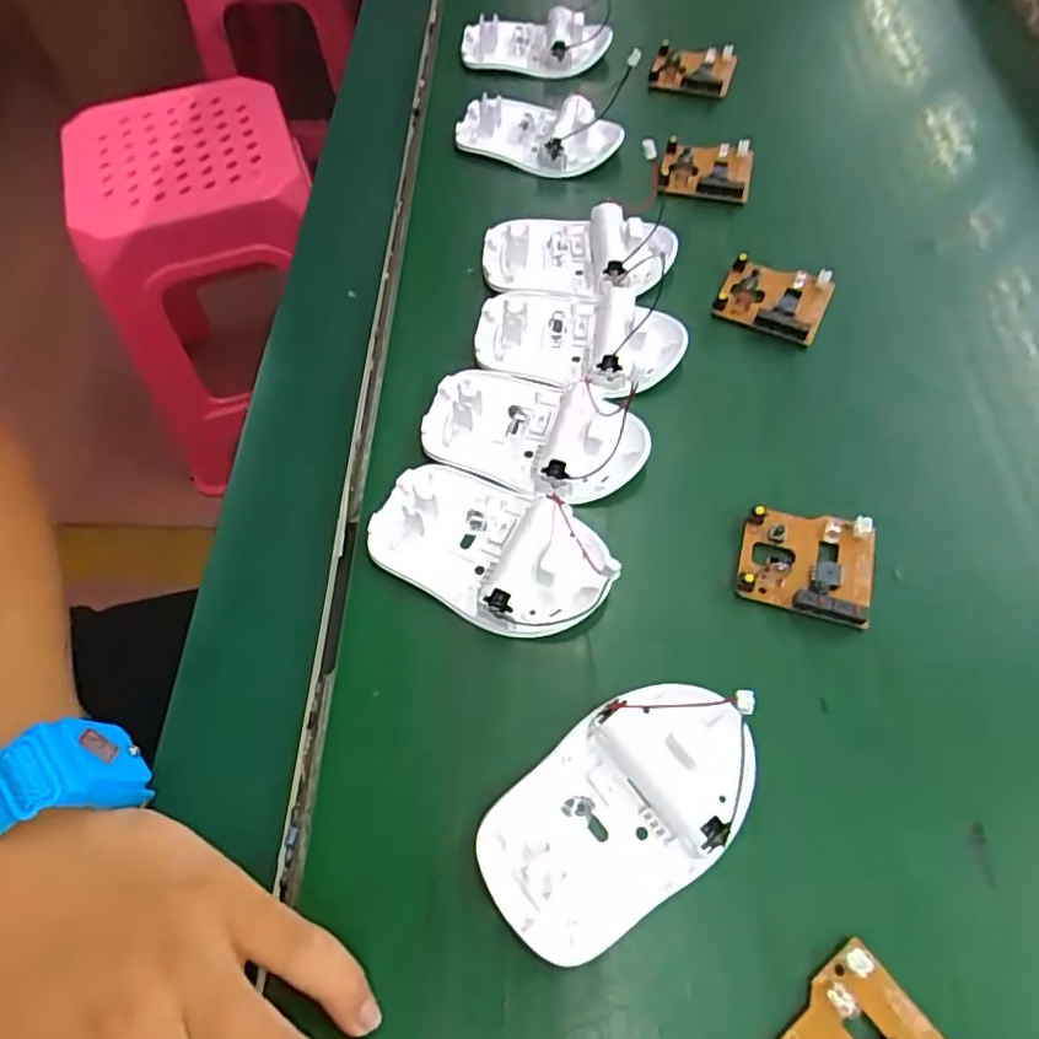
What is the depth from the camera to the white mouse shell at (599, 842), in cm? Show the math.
Edge pixels: (498, 911), (753, 693)
Physical span across the line of sight: about 10.9 cm
Span in pixels = sqrt((753 - 498)^2 + (911 - 693)^2) = 335 px
Focal length: about 690 px
Distance from the camera = focal length * physical span / span in pixels = 690 * 10.9 / 335 = 22.5 cm
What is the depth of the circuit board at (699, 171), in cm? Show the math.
Edge pixels: (657, 170), (752, 170)
Physical span across the line of sight: about 5.4 cm
Span in pixels = 752 - 657 = 95 px
Distance from the camera = focal length * physical span / span in pixels = 690 * 5.4 / 95 = 39.2 cm
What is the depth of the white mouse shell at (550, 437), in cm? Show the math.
Edge pixels: (430, 403), (647, 460)
Physical span across the line of sight: about 9.6 cm
Span in pixels = sqrt((647 - 430)^2 + (460 - 403)^2) = 224 px
Distance from the camera = focal length * physical span / span in pixels = 690 * 9.6 / 224 = 29.6 cm
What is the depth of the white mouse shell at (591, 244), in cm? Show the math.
Edge pixels: (483, 249), (678, 249)
Physical span across the line of sight: about 9.9 cm
Span in pixels = 678 - 483 = 195 px
Distance from the camera = focal length * physical span / span in pixels = 690 * 9.9 / 195 = 35.0 cm
